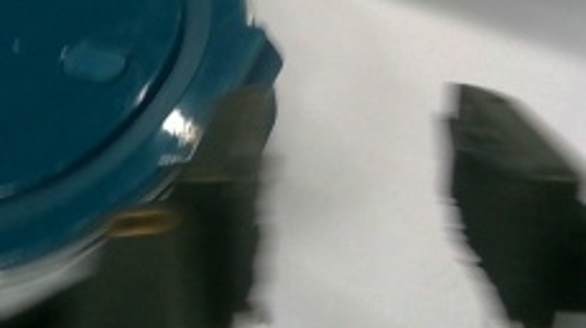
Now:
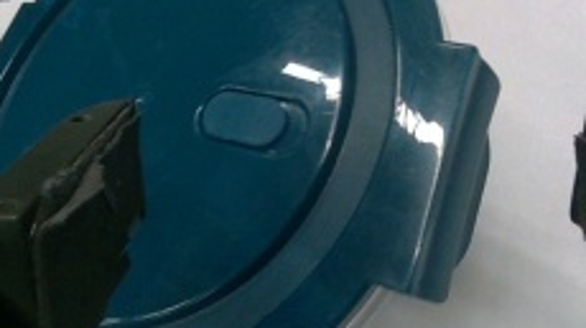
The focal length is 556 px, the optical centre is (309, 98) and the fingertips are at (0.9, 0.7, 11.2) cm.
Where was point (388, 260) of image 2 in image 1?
[177, 149]
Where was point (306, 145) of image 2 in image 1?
[136, 82]
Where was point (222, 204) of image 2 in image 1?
[67, 120]
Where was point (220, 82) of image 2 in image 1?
[81, 40]
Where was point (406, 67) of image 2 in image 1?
[217, 38]
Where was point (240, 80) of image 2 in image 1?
[97, 39]
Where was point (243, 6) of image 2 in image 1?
out of view
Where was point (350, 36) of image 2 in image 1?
[183, 17]
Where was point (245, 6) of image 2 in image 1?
out of view
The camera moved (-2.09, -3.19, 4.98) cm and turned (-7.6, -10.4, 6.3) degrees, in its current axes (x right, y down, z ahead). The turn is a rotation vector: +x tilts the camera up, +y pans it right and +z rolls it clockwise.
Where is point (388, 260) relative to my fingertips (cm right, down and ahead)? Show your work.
In image 1: (177, 149)
Lens distortion: small
Corrected for the turn = (177, 149) rotated by (7.6, 10.4, -6.3) degrees = (283, 83)
Disparity in y = 83 − 260 = -177 px
Pixels from centre = 83 − 98 = -15 px
Depth = (focal length × move down − pixels from centre × move ahead) / disparity = (556 × (-3.19) − (-15) × 4.98) / (-177) = (-1773.64 − (-74.7)) / (-177) = -1698.94 / (-177) = 9.6 cm
Right of the camera = (x − centre x) × depth / focal length = (388 − 309) × 9.6 / 556 = 1.4 cm
Down from the camera = (y − centre y) × depth / focal length = (260 − 98) × 9.6 / 556 = 2.8 cm
From the fingertips = (right, down, depth) − fingertips = (1.4, 2.8, 9.6) − (0.9, 0.7, 11.2) = (0.5, 2.1, -1.6) cm
Between the fingers? maybe
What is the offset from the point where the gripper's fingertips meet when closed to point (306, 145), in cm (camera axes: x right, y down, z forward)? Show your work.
In image 1: (136, 82)
Lens distortion: small
Corrected for the turn = (136, 82) rotated by (7.6, 10.4, -6.3) degrees = (236, 23)
Disparity in y = 23 − 145 = -122 px
Pixels from centre = 23 − 98 = -75 px
Depth = (focal length × move down − pixels from centre × move ahead) / disparity = (556 × (-3.19) − (-75) × 4.98) / (-122) = (-1773.64 − (-373.5)) / (-122) = -1400.14 / (-122) = 11.5 cm
Right of the camera = (x − centre x) × depth / focal length = (306 − 309) × 11.5 / 556 = -0.1 cm
Down from the camera = (y − centre y) × depth / focal length = (145 − 98) × 11.5 / 556 = 1.0 cm
From the fingertips = (right, down, depth) − fingertips = (-0.1, 1.0, 11.5) − (0.9, 0.7, 11.2) = (-1.0, 0.3, 0.3) cm
Between the fingers? yes
